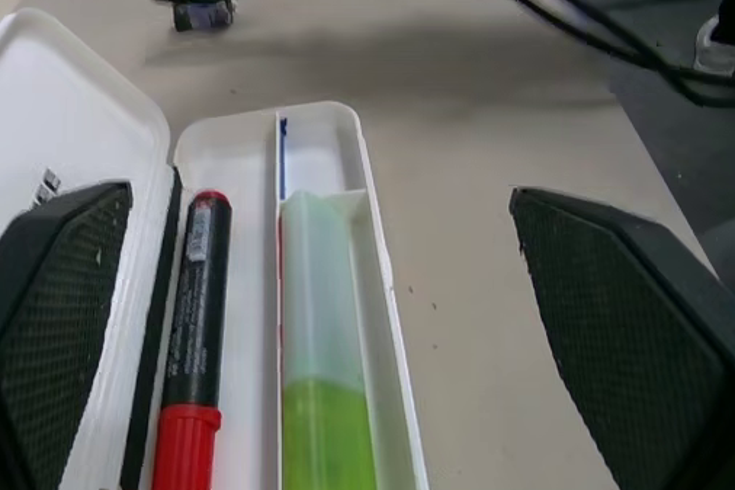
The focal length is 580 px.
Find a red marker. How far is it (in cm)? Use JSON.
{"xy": [189, 420], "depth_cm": 17.5}
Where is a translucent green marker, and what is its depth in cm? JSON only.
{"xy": [329, 468], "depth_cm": 15.8}
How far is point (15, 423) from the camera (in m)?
0.061
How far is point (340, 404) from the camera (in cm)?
17.2
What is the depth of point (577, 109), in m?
0.266
